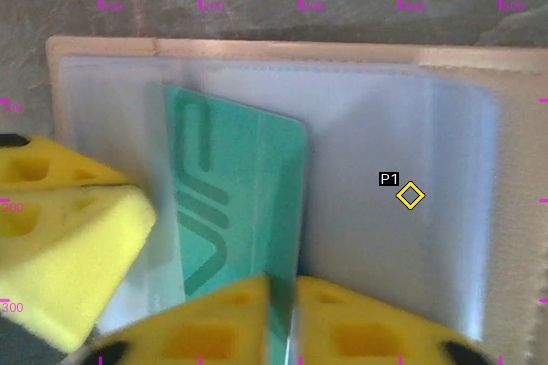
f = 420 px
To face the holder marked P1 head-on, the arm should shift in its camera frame up.
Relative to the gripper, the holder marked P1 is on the right.
